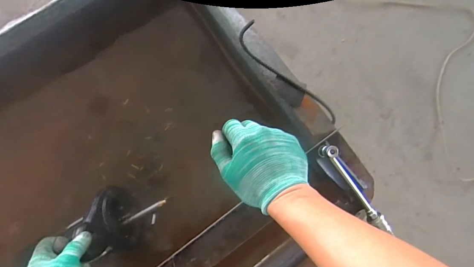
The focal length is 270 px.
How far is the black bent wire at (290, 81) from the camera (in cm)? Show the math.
Edges: (246, 23), (334, 124)
True span ≈ 20.2 cm
Apparent span = √((334 − 246)² + (124 − 23)²) = 134 px
Distance = focal length × true span / apparent span = 270 × 20.2 / 134 = 40.7 cm
